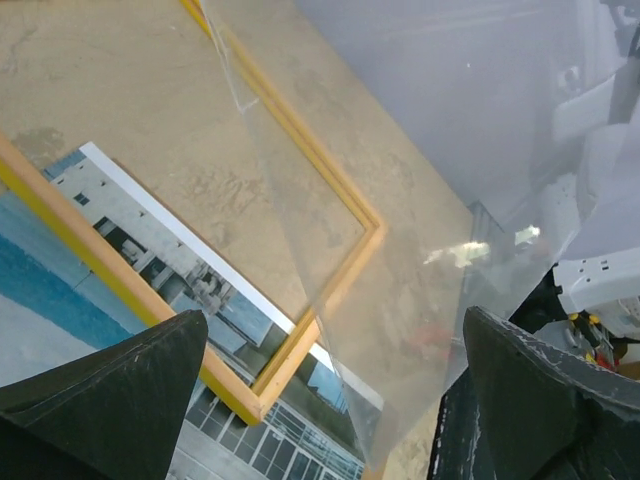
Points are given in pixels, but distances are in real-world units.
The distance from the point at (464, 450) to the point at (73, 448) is 22.2in.
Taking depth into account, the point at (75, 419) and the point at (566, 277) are 24.8in apart.
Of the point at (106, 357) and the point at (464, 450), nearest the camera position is the point at (106, 357).
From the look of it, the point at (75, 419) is 3.2in from the camera.
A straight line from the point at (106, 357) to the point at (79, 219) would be 11.0in long.
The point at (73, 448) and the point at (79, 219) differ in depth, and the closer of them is the point at (73, 448).
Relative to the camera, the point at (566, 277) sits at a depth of 22.6in.
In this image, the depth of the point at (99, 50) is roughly 17.5in.
